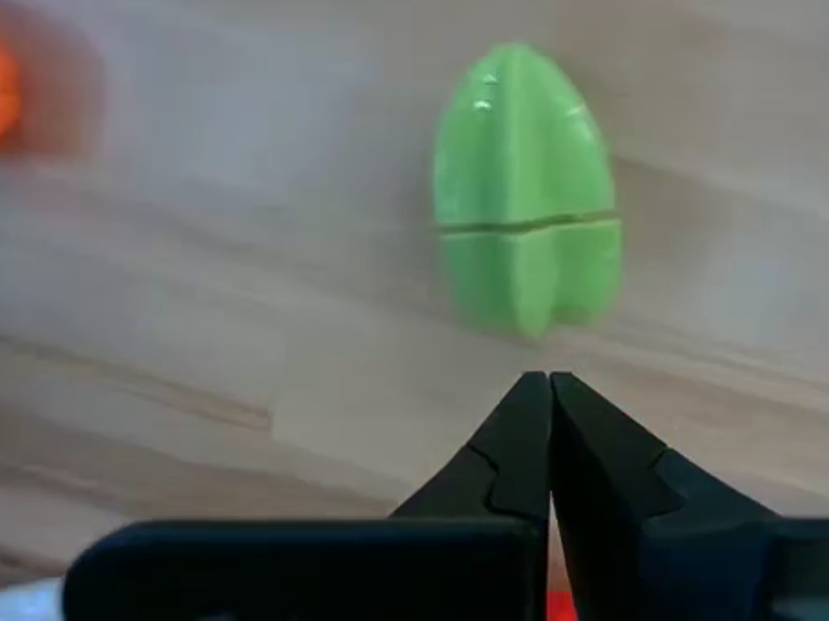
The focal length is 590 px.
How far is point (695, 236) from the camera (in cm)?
19.1
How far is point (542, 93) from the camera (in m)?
0.149
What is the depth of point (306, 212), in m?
0.199
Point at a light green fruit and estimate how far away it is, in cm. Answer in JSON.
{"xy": [527, 185], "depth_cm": 15.0}
